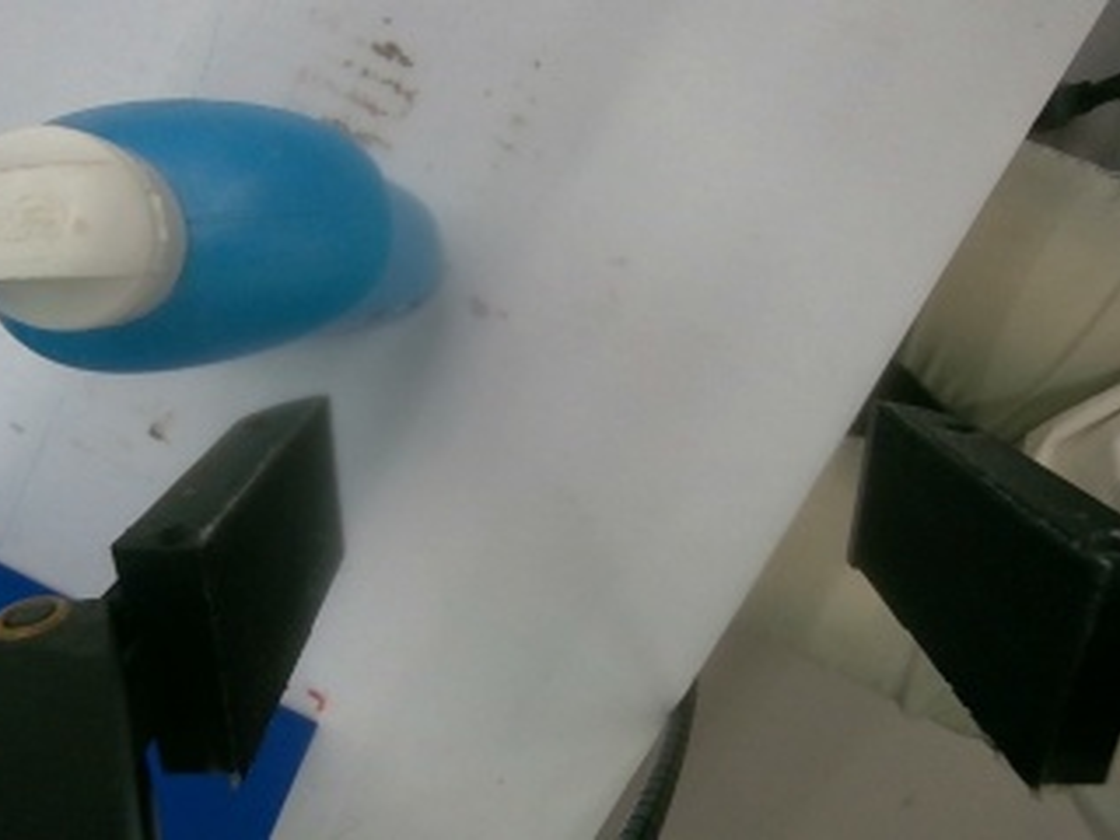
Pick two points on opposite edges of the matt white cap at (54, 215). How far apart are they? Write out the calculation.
Real span: about 3.2 cm
Edges: (5, 313), (93, 138)
Apparent span = sqrt((93 - 5)^2 + (313 - 138)^2) = 196 px
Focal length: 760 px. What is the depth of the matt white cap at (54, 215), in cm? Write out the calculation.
Depth = focal length * real span / apparent span = 760 * 3.2 / 196 = 12.4 cm
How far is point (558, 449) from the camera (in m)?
0.32
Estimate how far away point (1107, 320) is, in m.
0.44
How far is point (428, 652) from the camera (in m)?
0.34
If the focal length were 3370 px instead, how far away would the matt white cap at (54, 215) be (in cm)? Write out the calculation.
Depth = focal length * real span / apparent span = 3370 * 3.2 / 196 = 55.0 cm
